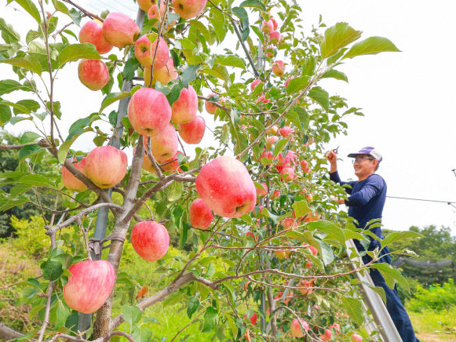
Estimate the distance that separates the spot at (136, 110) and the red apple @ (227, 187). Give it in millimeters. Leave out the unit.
174
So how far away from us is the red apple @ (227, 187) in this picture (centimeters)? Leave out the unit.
53.8
